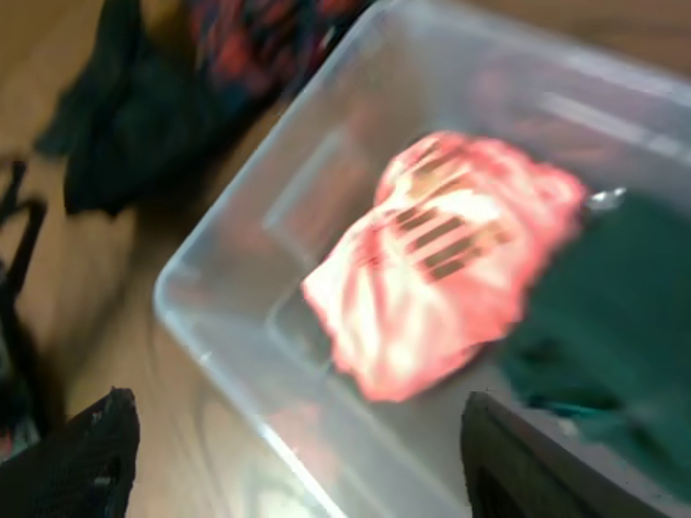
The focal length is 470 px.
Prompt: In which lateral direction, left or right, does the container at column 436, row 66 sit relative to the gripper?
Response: right

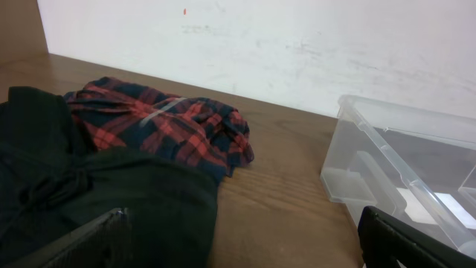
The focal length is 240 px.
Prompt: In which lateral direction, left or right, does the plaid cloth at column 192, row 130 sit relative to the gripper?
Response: left

